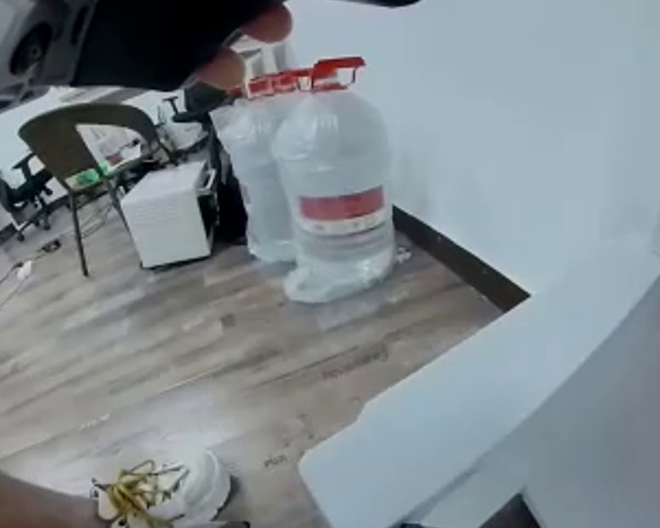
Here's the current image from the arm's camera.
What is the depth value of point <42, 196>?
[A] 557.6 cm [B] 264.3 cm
[B] 264.3 cm

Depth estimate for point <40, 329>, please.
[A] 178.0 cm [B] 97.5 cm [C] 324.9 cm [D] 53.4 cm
[B] 97.5 cm

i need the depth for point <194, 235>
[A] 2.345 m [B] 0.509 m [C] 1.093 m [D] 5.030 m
[C] 1.093 m

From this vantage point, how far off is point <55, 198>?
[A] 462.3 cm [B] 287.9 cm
[B] 287.9 cm

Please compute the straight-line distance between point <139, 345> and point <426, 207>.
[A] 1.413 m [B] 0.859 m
[B] 0.859 m

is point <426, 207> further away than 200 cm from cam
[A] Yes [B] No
[B] No

